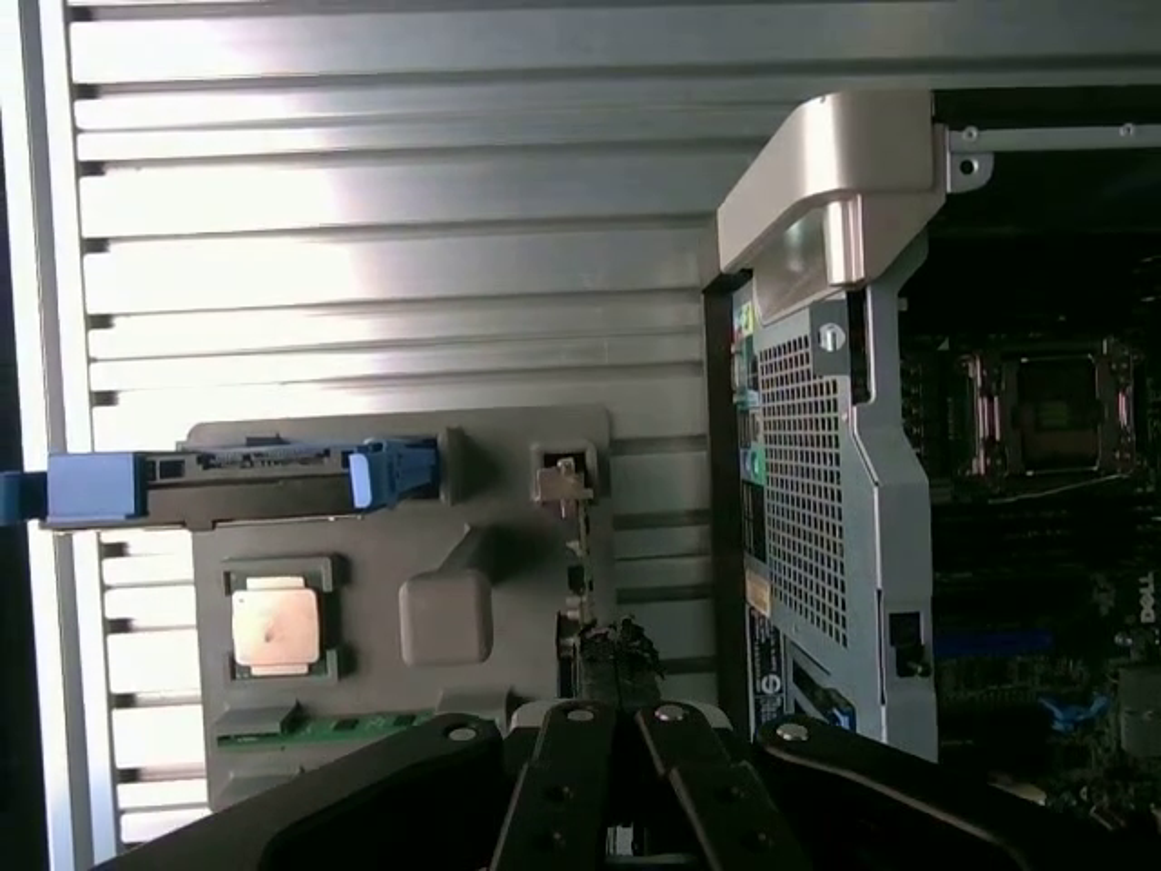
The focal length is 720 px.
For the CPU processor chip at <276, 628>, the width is 4.2 centimeters.
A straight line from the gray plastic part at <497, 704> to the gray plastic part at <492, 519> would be 9.3 centimeters long.
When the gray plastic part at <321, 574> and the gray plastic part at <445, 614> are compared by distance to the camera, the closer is the gray plastic part at <445, 614>.
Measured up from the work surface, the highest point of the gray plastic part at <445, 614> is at 14.6 centimeters.
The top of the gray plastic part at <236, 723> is 3.3 centimeters above the work surface.
